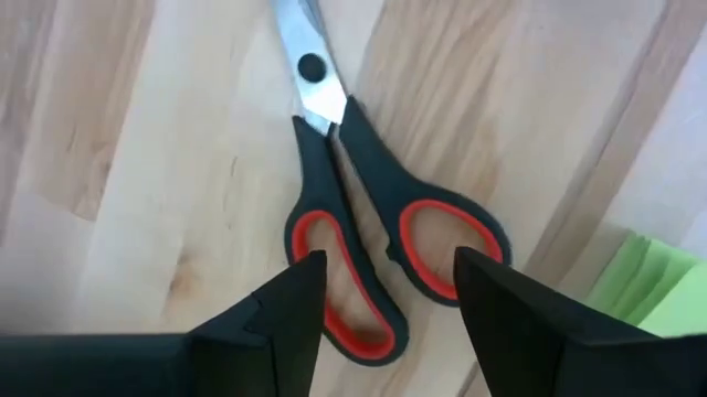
How far off is the spot at pixel (587, 61) from whoever took this picture? Answer in centimetres.
12.9 cm.
How far is the spot at pixel (446, 31) from where the picture was taken? Answer in centimetres.
13.4 cm.
Which is closest to the camera between the spot at pixel (35, 253) and the spot at pixel (392, 303)?
The spot at pixel (392, 303).
Less than 7.5 cm from the camera: is that where the spot at pixel (544, 49) is? Reply YES or NO.
NO.
